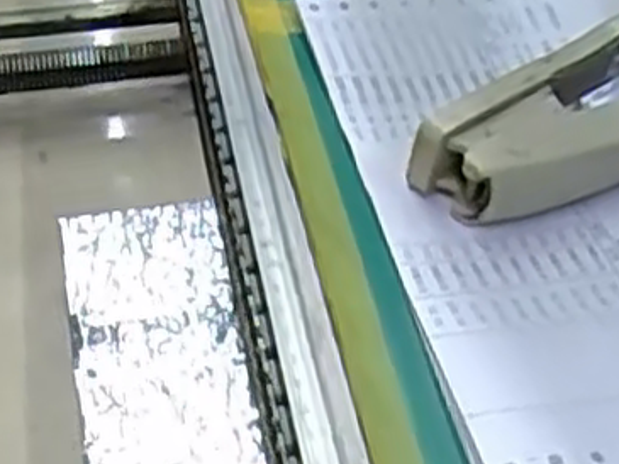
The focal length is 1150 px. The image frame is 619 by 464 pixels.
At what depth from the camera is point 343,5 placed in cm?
46.2

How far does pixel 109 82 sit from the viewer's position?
23.69 inches

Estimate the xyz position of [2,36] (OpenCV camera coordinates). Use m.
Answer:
(-0.164, -0.105, 0.617)

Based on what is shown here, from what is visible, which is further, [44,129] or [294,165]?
[44,129]

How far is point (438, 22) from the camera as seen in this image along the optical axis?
0.47m

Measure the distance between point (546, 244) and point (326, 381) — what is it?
9.4 centimetres

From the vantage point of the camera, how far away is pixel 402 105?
0.43m

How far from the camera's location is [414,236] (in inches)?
14.95

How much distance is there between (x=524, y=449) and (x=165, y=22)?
1.219ft

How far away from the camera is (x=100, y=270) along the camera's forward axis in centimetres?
51.4

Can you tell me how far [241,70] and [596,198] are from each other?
0.14 m

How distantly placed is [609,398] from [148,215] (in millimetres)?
272

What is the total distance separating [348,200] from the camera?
38.8cm

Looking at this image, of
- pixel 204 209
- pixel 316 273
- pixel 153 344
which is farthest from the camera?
pixel 204 209

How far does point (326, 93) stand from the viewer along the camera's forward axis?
1.398 ft

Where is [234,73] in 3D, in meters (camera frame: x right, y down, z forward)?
(-0.029, -0.062, 0.452)

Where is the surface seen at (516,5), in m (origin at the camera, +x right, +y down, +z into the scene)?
(0.085, -0.093, 0.476)

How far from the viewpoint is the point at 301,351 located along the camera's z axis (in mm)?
354

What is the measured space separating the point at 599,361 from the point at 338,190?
105 millimetres

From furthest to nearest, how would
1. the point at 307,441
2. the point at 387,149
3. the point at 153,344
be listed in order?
the point at 153,344, the point at 387,149, the point at 307,441

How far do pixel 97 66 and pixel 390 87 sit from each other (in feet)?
0.70

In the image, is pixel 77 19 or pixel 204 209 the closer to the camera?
pixel 204 209

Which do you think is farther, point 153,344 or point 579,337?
point 153,344
